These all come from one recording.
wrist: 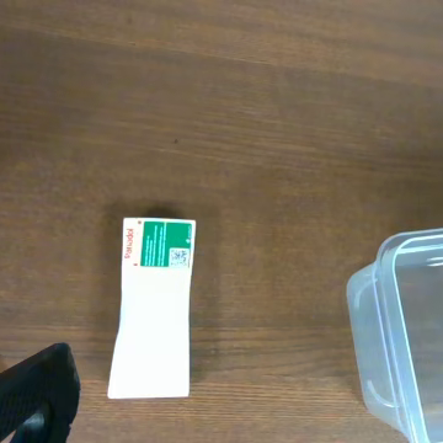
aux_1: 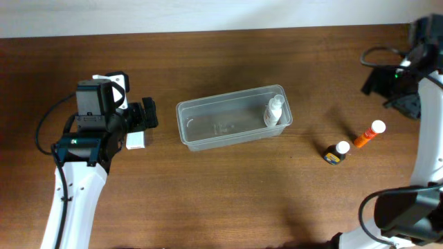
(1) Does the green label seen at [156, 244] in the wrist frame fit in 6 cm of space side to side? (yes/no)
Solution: yes
